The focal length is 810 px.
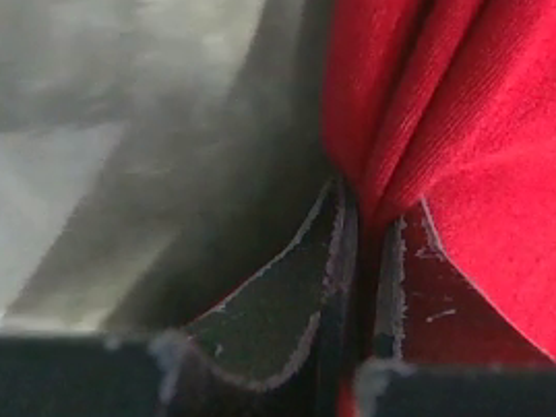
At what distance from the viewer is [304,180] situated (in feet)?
0.550

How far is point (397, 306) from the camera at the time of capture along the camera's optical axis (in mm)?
89

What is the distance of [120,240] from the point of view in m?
0.154

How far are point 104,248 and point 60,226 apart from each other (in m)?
0.011

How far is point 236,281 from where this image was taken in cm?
17.8

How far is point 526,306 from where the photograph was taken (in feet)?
0.606

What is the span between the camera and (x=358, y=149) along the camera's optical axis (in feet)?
0.452

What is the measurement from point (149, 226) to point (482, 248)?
0.217ft

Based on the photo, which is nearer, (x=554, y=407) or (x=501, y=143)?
(x=554, y=407)

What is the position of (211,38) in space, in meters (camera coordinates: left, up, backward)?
(0.011, 0.028, -0.134)

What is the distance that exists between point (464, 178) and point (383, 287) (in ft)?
0.195

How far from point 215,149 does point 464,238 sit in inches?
2.05

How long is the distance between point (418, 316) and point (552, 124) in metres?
0.076

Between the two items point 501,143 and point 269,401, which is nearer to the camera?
point 269,401

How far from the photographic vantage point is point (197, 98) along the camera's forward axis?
14.1 cm

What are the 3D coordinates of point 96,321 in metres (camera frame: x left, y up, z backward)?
(0.034, -0.021, -0.165)

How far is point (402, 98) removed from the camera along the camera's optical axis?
0.437ft

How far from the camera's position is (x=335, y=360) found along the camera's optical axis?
75 mm

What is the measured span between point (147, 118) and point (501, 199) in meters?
0.071

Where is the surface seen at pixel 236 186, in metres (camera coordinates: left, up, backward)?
(0.007, 0.004, -0.159)
